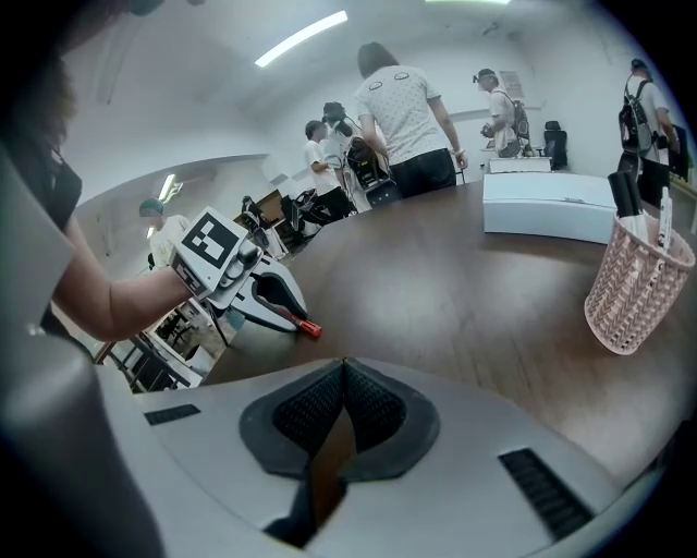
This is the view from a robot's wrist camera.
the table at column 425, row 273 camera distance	23.2 centimeters
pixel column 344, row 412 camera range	13.5 centimeters
